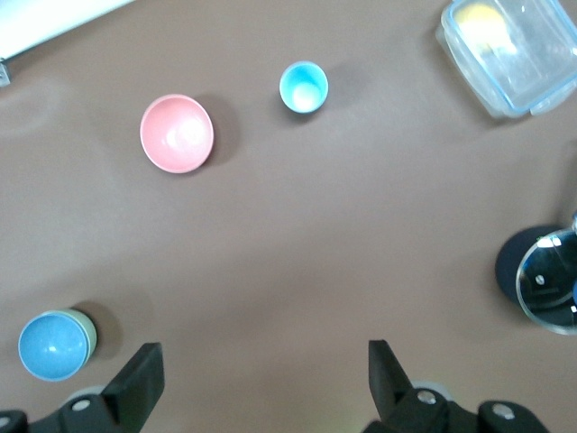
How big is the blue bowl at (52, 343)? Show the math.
Real span ≈ 13.5 cm
Opposite edges: (28, 371), (77, 323)
Span in pixels = √((77 - 28)² + (371 - 323)²) = 69 px
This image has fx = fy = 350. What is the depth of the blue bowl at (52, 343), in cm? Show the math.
Distance = focal length × real span / span in pixels = 350 × 13.5 / 69 = 68.5 cm
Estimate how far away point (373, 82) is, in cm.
61.5
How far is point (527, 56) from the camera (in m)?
0.552
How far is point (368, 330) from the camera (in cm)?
67.9
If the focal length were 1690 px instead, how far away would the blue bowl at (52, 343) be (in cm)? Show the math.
Distance = focal length × real span / span in pixels = 1690 × 13.5 / 69 = 330.7 cm
